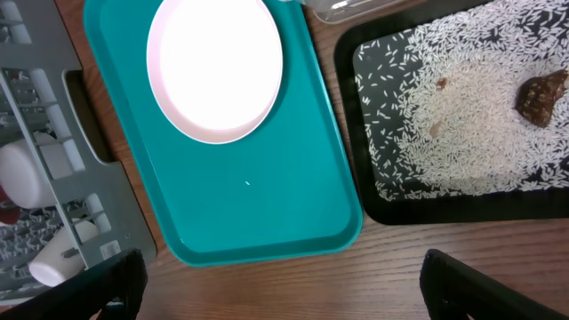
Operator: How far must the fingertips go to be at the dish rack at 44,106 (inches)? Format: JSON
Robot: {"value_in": 17.7}
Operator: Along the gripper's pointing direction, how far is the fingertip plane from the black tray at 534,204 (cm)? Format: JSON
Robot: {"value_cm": 14.3}
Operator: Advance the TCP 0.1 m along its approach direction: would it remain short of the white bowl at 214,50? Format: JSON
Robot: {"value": true}
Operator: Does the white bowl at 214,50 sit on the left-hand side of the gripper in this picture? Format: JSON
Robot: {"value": true}
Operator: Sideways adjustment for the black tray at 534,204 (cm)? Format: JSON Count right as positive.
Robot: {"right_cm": 22.3}
